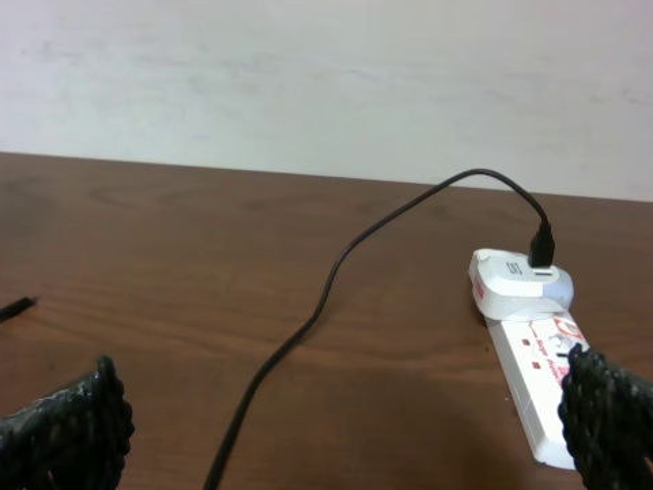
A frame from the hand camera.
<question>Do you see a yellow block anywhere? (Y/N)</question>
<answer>N.</answer>
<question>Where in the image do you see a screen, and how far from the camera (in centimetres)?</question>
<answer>Not in frame.</answer>
<question>Who is nearer to the camera, the point at (60, 426) or the point at (313, 104)?</question>
<answer>point at (60, 426)</answer>
<question>How far from the camera would you say the point at (240, 41) is (centimetres)? Digits only.</question>
<answer>53.2</answer>
